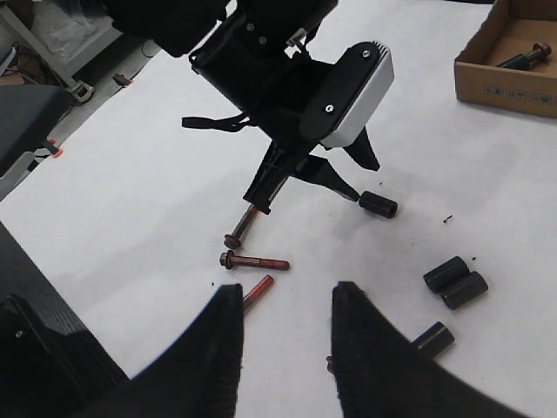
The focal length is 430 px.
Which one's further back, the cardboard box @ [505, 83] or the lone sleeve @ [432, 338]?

The cardboard box, I'd say.

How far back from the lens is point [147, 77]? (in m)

I'd say 0.754m.

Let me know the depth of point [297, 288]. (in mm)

Somewhere near 412mm.

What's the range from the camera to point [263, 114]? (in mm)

Roughly 308mm.

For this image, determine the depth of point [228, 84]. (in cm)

29.2cm or so.

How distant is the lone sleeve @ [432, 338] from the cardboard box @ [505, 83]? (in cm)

~25.7cm

